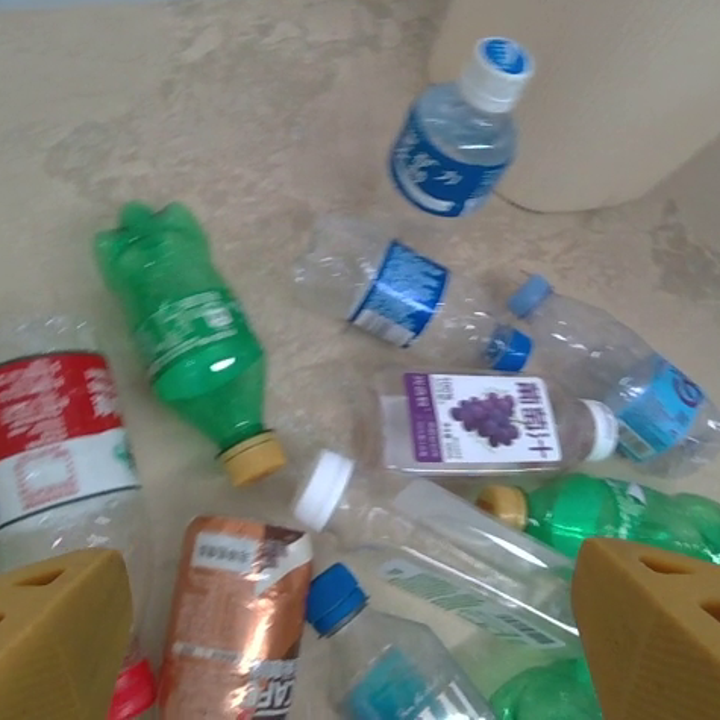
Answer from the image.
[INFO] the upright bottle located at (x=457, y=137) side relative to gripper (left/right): Right
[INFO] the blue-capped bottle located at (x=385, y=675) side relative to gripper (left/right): Right
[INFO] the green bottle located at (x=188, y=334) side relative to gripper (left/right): Left
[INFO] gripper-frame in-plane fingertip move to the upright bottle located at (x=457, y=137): 2.3 inches right, 1.5 inches up
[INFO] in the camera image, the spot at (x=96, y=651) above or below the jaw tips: Below
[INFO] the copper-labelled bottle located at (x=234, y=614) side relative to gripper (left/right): Left
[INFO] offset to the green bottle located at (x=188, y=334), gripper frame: 3.0 inches left, 1.8 inches down, 7.5 inches forward
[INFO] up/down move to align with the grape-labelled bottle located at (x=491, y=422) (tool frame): 4.4 inches down
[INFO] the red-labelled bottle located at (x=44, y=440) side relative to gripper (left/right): Left
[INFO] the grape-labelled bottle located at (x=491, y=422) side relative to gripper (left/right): Right
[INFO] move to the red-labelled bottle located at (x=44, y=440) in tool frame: 4.9 inches left, 2.7 inches down, 5.2 inches forward
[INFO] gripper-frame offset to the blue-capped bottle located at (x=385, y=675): 0.7 inches right, 6.8 inches down, 4.1 inches forward
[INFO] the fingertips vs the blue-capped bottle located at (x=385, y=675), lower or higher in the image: Higher
